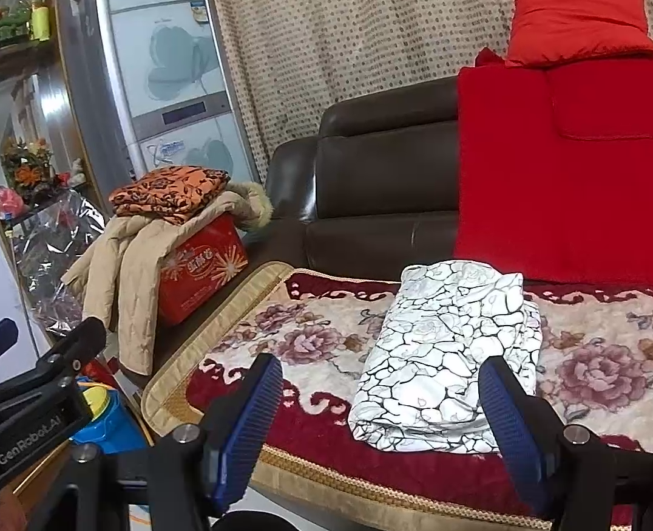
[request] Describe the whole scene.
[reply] A dark sofa with a floral seat cover stands in front of a patterned curtain, with a folded white and black cloth on the seat and red fabric over part of the backrest. To the left, a beige coat and an orange and black patterned cloth are piled on a red box, near a pale appliance with a flower design and a cluttered shelf. Black gripper parts with dark blue pads reach in from the bottom of the view.
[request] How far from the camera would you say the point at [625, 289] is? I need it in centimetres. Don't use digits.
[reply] Fifty-one centimetres.
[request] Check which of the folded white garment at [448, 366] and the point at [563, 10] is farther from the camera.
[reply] The point at [563, 10].
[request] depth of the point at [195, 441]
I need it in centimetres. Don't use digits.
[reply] Nine centimetres.
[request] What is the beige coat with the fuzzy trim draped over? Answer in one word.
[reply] Box
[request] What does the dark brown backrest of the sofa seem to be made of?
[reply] It seems to be made of leather or a leather-like material.
